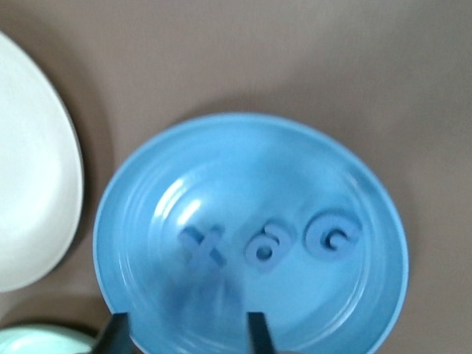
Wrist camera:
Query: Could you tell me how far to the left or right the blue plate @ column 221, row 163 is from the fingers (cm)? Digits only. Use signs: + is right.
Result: +1.7
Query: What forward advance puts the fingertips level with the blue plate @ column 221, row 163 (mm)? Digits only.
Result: 89
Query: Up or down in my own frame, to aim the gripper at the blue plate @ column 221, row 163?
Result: up
